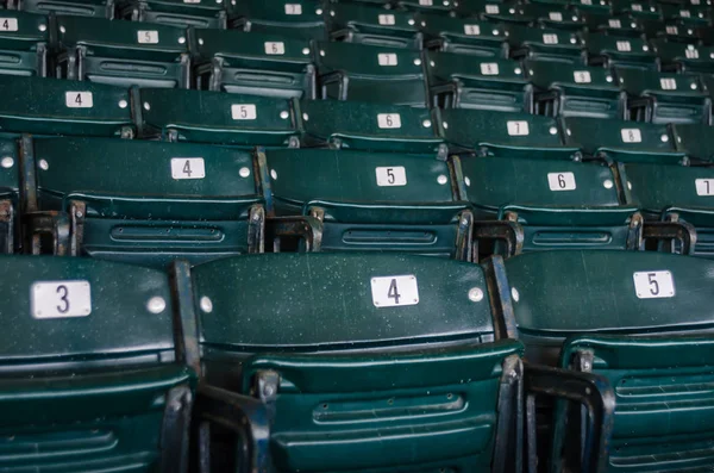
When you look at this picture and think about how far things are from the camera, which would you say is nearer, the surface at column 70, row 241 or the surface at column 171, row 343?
The surface at column 171, row 343.
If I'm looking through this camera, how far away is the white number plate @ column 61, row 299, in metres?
1.6 meters.
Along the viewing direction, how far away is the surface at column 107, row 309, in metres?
1.6 meters.
